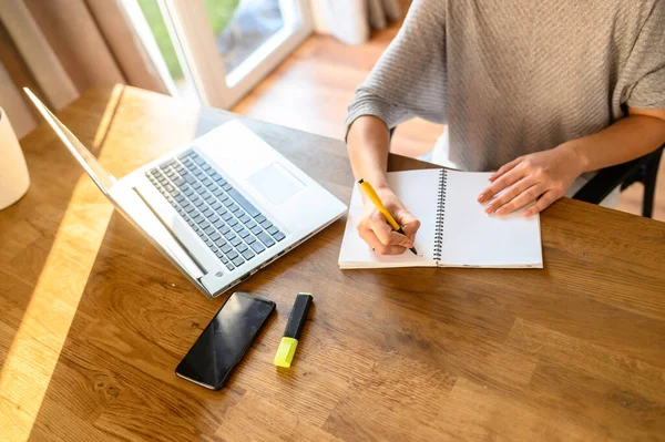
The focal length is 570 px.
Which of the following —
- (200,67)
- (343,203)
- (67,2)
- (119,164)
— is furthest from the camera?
(200,67)

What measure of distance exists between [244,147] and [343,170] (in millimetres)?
209

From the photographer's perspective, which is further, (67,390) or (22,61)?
(22,61)

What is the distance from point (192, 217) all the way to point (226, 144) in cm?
19

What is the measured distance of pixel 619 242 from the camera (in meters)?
0.83

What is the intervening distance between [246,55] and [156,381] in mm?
2242

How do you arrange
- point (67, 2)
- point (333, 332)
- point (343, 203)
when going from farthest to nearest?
point (67, 2) > point (343, 203) > point (333, 332)

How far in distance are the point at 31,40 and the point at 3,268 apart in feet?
3.09

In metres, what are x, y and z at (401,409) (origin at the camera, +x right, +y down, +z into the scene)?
(0.09, 0.24, 0.72)

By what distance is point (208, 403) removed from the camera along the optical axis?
771 mm

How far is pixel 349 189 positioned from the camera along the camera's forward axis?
39.5 inches

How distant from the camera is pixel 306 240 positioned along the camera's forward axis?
0.94 metres

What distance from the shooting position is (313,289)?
0.87m

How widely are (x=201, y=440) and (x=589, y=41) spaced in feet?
2.90

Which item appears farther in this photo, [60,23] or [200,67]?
[200,67]

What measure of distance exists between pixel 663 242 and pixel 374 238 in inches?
16.5

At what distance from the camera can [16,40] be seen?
5.41 ft

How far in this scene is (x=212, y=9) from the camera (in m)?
2.62

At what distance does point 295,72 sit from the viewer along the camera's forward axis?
277 cm

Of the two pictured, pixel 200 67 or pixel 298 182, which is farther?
pixel 200 67

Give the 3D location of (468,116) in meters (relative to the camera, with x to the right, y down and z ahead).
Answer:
(0.29, -0.22, 1.19)

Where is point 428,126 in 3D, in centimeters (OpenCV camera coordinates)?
(40, -39, 234)

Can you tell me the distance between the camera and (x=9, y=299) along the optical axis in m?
0.98
